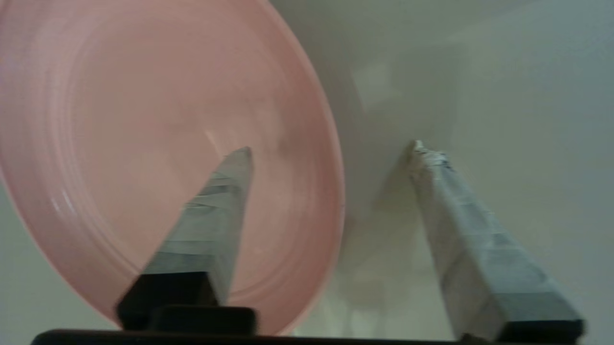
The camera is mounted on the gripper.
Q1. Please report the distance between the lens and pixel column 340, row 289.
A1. 6.1 inches

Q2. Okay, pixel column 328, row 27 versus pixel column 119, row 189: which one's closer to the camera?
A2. pixel column 328, row 27

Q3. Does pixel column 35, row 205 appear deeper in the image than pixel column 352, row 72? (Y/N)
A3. Y

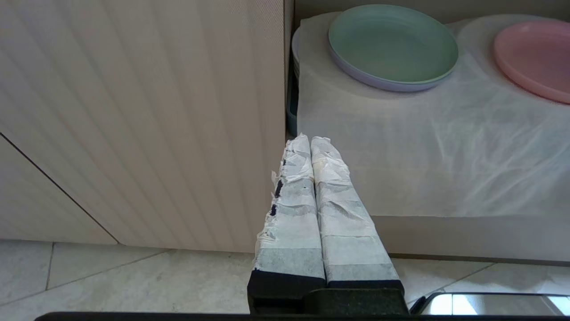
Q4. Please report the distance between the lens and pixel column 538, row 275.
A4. 27.8 inches

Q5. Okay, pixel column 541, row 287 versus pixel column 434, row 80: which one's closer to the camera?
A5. pixel column 434, row 80

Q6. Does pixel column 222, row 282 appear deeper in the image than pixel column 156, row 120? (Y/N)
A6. Y

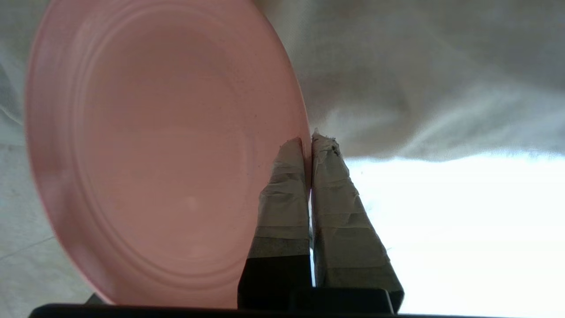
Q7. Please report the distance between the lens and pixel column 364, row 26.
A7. 6.3 inches

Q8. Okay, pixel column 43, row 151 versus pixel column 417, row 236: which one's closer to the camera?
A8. pixel column 43, row 151

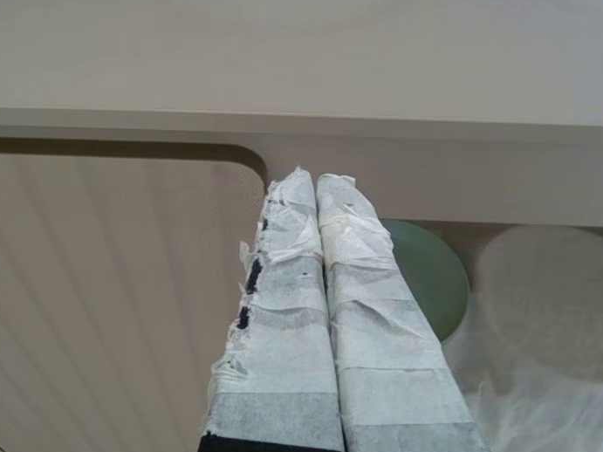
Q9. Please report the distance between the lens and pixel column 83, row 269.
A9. 17.1 inches

